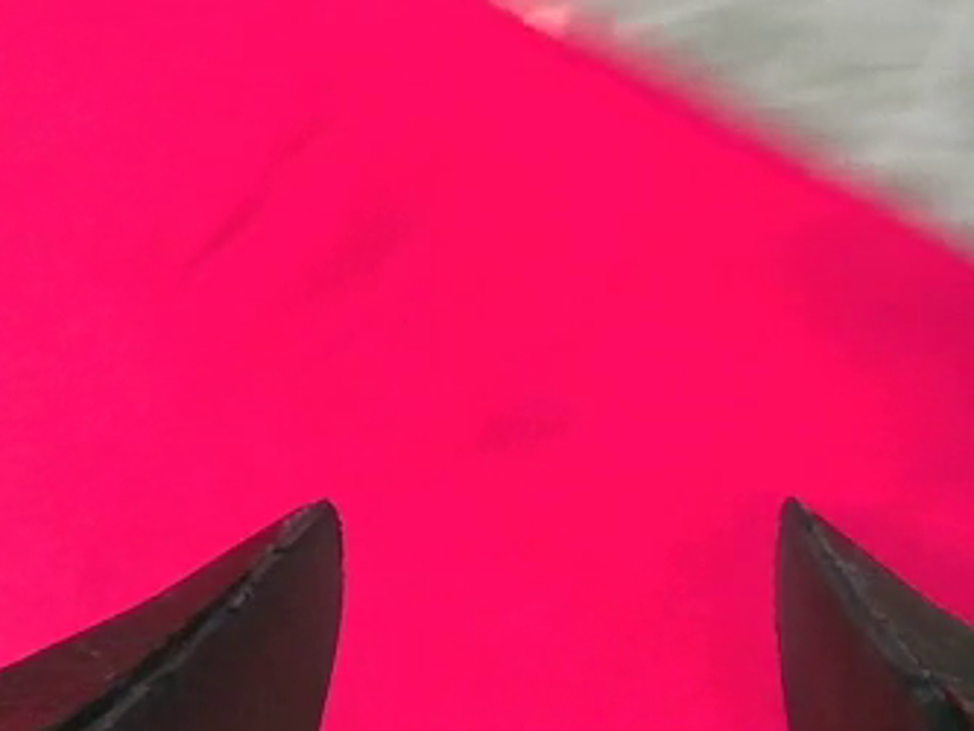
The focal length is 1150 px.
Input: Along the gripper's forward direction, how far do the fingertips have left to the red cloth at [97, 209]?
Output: 12.6 centimetres
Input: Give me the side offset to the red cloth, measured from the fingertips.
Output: 11.4 centimetres to the left
